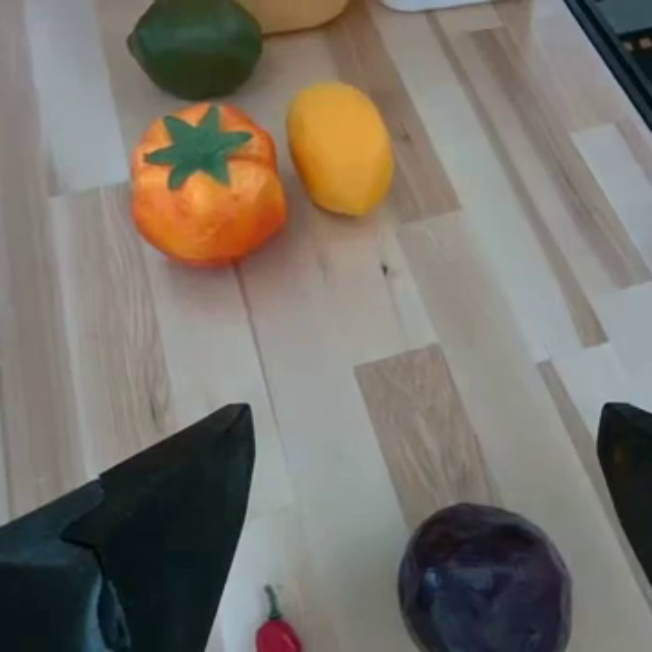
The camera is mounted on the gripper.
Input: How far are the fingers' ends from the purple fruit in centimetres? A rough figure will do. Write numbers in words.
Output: twelve centimetres
